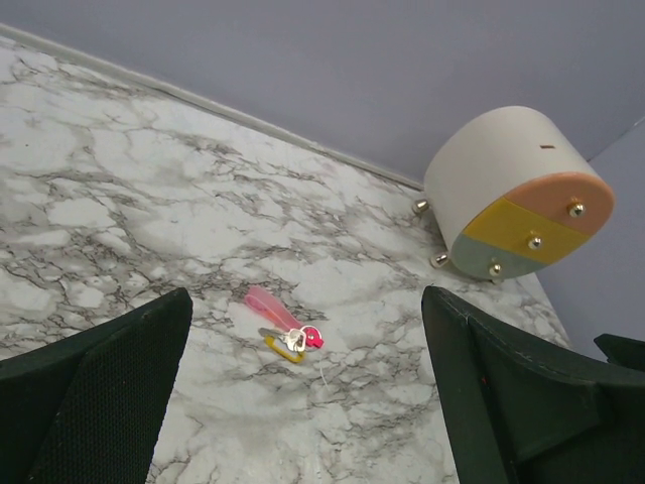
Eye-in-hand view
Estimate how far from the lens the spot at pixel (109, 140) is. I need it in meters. The spot at pixel (109, 140) sits about 0.477 meters away.
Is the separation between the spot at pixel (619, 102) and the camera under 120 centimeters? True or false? true
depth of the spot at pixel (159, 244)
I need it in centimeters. 42.8 centimeters from the camera.
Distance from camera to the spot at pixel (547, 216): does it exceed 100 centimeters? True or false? false
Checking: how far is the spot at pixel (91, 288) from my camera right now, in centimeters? I'd say 36.3 centimeters.
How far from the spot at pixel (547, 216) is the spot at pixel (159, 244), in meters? The distance is about 0.523 meters.
